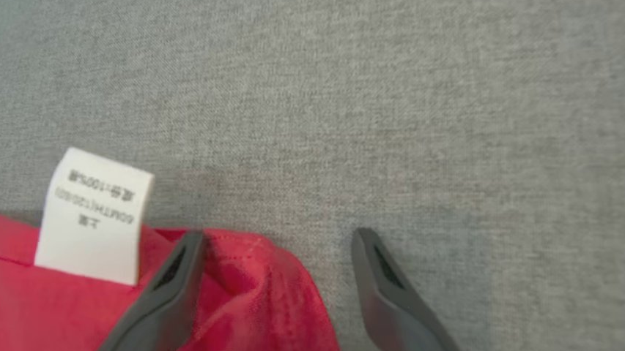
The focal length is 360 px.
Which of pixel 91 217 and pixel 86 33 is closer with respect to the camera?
pixel 91 217

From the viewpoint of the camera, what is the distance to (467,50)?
0.339ft

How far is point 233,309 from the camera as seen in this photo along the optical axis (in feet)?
0.283

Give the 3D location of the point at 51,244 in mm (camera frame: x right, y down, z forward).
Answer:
(-63, 17, 80)

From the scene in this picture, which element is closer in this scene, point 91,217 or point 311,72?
point 91,217

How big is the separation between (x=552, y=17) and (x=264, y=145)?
0.082m

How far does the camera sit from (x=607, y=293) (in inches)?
3.16

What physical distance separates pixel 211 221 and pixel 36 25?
0.143 metres

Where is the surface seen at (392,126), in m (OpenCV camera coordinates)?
(0.021, -0.013, 0.102)

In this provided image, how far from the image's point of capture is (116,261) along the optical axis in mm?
83

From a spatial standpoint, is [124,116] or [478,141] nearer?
[478,141]

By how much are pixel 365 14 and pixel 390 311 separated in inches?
3.38

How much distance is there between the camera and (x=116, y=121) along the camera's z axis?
128 millimetres

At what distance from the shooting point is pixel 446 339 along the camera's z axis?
69 millimetres

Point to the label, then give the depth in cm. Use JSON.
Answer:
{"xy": [94, 214], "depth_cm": 7.9}

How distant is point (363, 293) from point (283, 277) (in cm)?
2.0

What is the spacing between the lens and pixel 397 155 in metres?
0.099

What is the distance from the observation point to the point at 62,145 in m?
0.133
